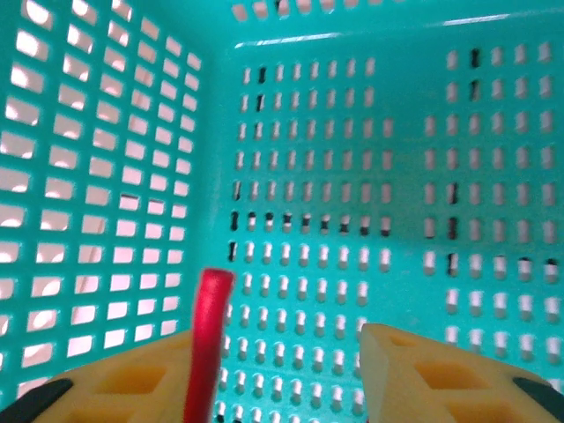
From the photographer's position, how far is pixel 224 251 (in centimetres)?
17.1

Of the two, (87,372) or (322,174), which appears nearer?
(87,372)

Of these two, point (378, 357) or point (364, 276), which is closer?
point (378, 357)

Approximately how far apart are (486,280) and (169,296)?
13.4cm

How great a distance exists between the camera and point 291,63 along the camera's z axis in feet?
0.57

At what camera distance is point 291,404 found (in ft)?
0.51

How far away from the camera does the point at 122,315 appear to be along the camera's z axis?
5.69 inches

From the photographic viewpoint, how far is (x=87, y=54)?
120mm

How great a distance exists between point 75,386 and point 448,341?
0.14m

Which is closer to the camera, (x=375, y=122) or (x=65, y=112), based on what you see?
(x=65, y=112)

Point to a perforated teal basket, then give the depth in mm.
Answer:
[308,132], 170 mm

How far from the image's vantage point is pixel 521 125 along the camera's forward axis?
14.5 centimetres

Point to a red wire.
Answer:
[210, 339]

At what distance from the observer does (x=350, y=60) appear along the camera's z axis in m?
0.17

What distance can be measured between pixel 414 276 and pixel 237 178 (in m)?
0.09

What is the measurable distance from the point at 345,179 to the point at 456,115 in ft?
0.18

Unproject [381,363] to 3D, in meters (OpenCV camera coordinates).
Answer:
(0.022, 0.032, 0.076)

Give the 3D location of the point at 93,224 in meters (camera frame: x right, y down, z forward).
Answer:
(-0.069, 0.003, 0.127)

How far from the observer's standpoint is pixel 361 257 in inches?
6.13
